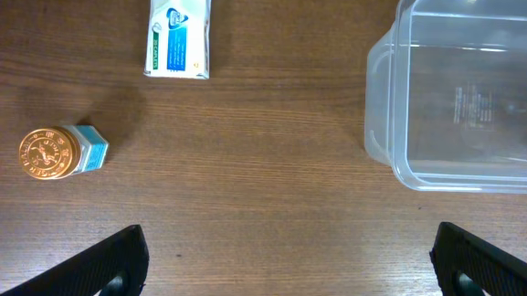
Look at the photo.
Vertical direction in the photo, the gold-lidded jar to the toothpaste box at (177, 50): up.
Relative to the gold-lidded jar, the toothpaste box at (177, 50) is on the right in the image.
